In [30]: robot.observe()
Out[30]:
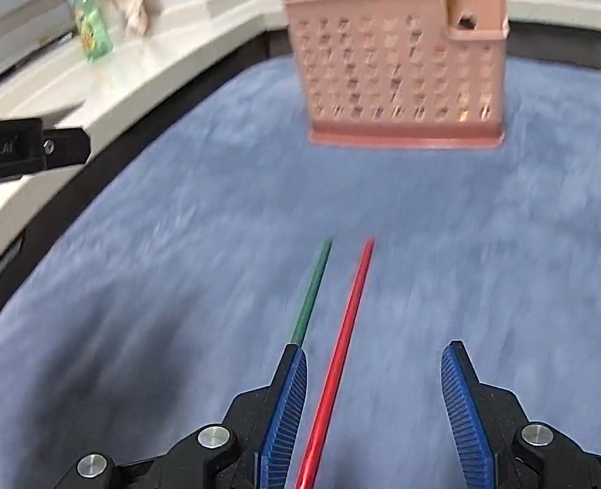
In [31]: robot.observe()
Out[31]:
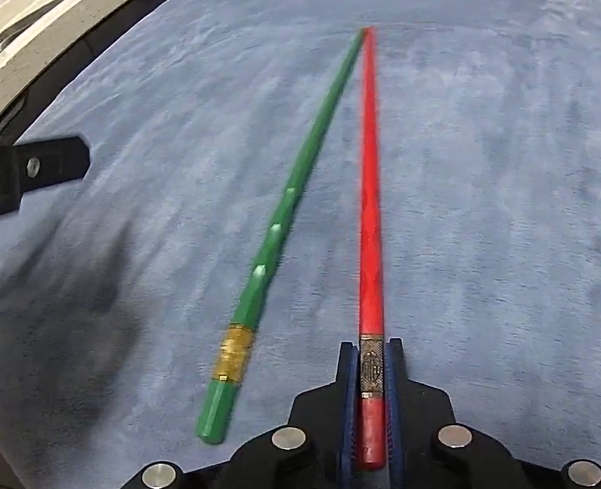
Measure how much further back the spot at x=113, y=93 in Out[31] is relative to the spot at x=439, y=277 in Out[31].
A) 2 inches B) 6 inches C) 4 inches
B)
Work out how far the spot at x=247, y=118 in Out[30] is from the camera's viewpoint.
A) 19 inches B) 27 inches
A)
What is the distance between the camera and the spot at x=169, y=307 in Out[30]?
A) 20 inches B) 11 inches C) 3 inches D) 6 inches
B)
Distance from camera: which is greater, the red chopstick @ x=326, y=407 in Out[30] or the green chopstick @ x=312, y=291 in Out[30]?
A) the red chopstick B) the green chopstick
B)
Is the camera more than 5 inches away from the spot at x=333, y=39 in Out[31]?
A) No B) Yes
B)
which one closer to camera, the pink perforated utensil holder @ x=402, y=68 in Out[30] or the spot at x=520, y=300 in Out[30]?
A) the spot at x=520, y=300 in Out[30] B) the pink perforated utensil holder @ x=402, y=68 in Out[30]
A)
